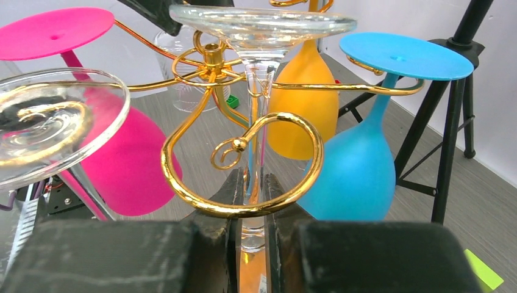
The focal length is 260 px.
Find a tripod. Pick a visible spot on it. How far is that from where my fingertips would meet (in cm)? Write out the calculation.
Where the fingertips would meet: at (254, 177), depth ~ 14.9 cm
Tripod: at (460, 43), depth ~ 29.8 cm
Ahead = object depth - fingertip depth = 29.8 - 14.9 = 14.9 cm
Right of the fingertips ~ 23.2 cm
Down from the fingertips ~ -13.6 cm
Straight-line distance = sqrt(ahead**2 + right**2 + down**2) = sqrt(14.9**2 + 23.2**2 + (-13.6)**2) = 30.7 cm
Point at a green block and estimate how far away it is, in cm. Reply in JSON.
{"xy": [491, 281], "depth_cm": 34.6}
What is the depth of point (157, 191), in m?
0.255
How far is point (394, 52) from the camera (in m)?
0.167
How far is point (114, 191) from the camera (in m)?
0.232
